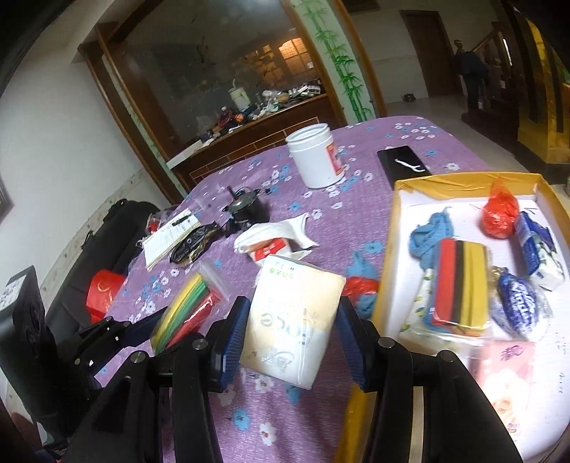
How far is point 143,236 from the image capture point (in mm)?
1242

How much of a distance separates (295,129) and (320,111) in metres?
0.17

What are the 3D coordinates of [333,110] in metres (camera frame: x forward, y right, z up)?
(1.035, 0.241, 0.745)

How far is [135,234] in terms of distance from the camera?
1.23 metres

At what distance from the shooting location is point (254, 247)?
0.27m

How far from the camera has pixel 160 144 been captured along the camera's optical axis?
4.230 ft

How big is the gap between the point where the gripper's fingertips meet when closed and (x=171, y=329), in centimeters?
9.6

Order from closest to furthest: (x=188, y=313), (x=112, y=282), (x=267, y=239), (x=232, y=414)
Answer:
(x=188, y=313), (x=232, y=414), (x=267, y=239), (x=112, y=282)

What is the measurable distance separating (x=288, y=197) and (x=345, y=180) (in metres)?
0.12

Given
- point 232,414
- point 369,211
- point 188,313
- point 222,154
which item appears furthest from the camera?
point 222,154

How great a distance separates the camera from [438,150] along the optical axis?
0.34 metres

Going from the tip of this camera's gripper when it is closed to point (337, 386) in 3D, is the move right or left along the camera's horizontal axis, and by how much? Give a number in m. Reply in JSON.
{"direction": "right", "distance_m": 0.038}

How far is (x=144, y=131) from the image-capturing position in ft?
4.25

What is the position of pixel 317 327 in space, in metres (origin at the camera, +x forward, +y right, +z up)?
(0.106, 0.014, -0.042)

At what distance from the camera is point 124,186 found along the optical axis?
140.6 centimetres

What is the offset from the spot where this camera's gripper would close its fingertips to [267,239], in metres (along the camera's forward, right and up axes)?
(0.139, -0.030, 0.044)

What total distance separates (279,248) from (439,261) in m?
0.17

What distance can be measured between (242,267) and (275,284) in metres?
0.22

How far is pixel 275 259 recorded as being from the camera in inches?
4.86

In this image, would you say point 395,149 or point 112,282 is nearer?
point 395,149

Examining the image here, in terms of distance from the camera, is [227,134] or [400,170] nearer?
[400,170]

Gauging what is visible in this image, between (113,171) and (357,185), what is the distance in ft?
6.26

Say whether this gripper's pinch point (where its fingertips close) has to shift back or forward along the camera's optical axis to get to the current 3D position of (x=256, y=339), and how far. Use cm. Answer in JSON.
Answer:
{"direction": "back", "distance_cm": 2.3}

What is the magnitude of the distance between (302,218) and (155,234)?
20.48 inches

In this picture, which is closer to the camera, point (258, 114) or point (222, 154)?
point (258, 114)

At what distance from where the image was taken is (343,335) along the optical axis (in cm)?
9.6

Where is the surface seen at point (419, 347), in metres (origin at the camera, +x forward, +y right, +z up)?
(0.128, 0.095, -0.075)
